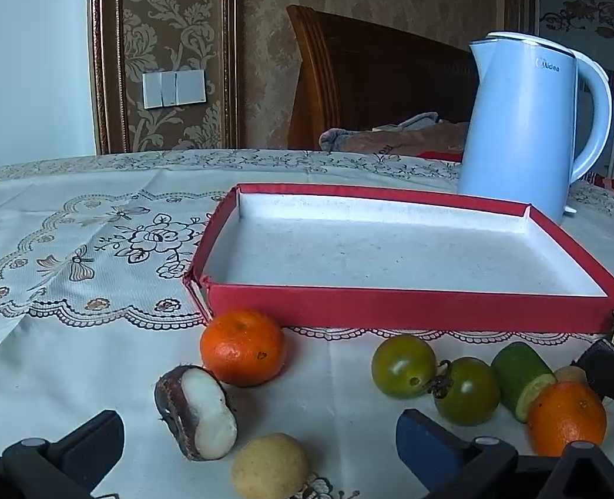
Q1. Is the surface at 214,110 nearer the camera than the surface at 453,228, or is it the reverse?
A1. surface at 453,228

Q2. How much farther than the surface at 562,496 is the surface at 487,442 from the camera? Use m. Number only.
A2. 0.029

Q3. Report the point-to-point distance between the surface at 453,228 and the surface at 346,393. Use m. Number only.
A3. 0.270

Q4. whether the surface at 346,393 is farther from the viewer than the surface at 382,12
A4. No.

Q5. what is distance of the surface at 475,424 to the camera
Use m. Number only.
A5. 0.195

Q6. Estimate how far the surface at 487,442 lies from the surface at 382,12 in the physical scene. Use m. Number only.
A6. 1.827

